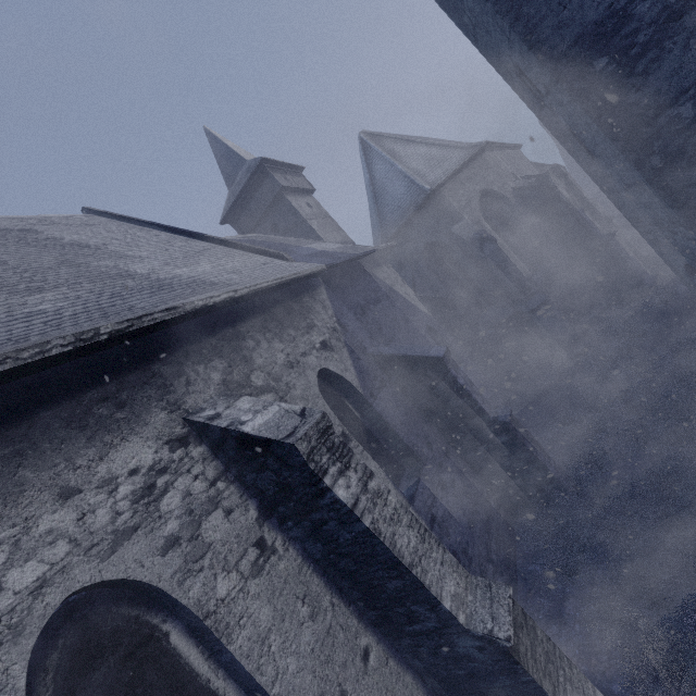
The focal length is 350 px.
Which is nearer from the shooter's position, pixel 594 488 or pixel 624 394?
pixel 594 488

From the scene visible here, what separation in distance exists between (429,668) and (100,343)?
5.15 m

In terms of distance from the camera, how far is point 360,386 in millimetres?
6863

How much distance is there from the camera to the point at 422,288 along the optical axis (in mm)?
14070

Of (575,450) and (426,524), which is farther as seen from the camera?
(575,450)

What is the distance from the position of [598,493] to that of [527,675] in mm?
4023

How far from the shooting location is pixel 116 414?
3.66 m

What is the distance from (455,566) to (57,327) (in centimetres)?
516

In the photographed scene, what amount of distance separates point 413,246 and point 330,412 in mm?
9803

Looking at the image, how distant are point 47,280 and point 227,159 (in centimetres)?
1731

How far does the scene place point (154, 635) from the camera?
3148 millimetres

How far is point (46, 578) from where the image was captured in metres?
2.66

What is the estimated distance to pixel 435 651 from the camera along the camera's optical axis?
3.87m

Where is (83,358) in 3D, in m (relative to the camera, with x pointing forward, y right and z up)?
(3.77, -2.87, -0.11)

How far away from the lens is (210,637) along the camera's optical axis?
10.5ft

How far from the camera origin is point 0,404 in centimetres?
309

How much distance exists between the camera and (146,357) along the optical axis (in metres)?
4.25

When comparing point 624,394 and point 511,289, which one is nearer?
point 624,394

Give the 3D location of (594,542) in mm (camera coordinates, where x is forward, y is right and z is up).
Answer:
(5699, 4034, -3179)

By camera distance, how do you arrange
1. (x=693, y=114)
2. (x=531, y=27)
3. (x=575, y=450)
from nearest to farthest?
(x=693, y=114), (x=531, y=27), (x=575, y=450)

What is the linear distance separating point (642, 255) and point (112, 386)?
18.1 meters

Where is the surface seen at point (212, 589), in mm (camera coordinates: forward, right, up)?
(3311, -1288, -2302)

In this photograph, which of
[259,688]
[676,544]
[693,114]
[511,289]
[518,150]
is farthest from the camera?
[518,150]
